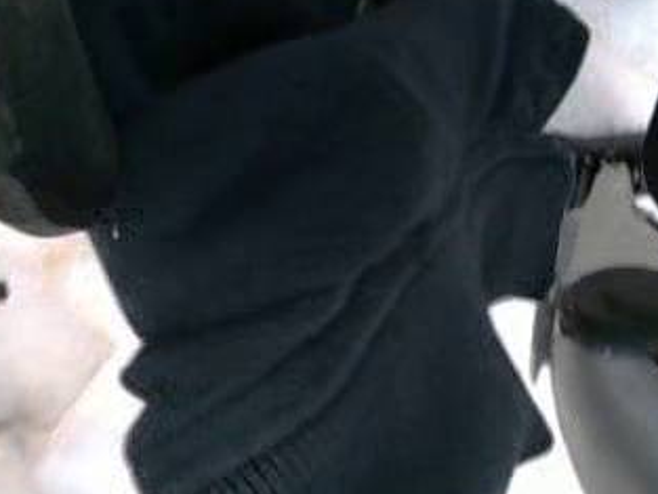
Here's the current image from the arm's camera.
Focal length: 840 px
<question>Tell me the distance from the viewpoint to the dark cloth @ (333, 299).</question>
<answer>10.1 cm</answer>
<question>between point (291, 255) and point (638, 11) which is further from camera</question>
<answer>point (638, 11)</answer>
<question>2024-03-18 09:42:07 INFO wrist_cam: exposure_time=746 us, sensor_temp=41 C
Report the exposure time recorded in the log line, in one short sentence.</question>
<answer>The exposure time was 746 us.</answer>
<question>Point (45, 85) and point (432, 408): which one is nearer to the camera?</question>
<answer>point (45, 85)</answer>
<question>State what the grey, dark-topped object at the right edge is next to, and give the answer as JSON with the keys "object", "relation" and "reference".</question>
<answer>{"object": "grey object with a dark top", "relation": "next to", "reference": "dark cloth"}</answer>
<question>Tell me the distance from the viewpoint to point (225, 324).</question>
<answer>9.9 cm</answer>
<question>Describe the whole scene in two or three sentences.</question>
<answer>A dark, creased piece of fabric with a ribbed section near the bottom fills most of the view. Dark and grey parts, possibly belonging to a gripper, show at the left and right edges. The background is pale, bright and blurry.</answer>
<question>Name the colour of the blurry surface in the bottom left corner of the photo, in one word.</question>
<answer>White</answer>
